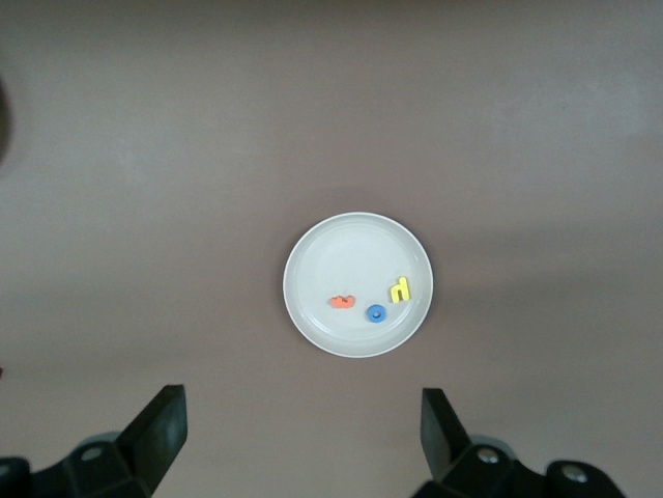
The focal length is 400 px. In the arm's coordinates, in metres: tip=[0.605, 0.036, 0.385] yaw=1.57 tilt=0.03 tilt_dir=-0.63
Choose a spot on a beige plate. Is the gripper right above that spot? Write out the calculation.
Beige plate: at (333, 259)
Spot straight below the gripper: (328, 254)
Gap right in the picture ≈ 0.006 m
Gap up in the picture ≈ -0.007 m
Picture right, in the arm's axes = (cos(yaw), sin(yaw)) = (cos(1.57), sin(1.57)) = (0.001, 1.000)
Picture up, in the arm's axes = (-sin(yaw), cos(yaw)) = (-1.000, 0.001)
Move = gap right × picture right + gap up × picture up = 0.006 × (0.001, 1.000) + (-0.007) × (-1.000, 0.001) = (0.007, 0.006) m
Target = tip + move = (0.605, 0.036) + (0.007, 0.006) = (0.612, 0.042) m
Length of the move = √(0.007² + 0.006²) = 0.009 m
Lined up (within 0.02 m)? 0.009 < 0.02, so yes
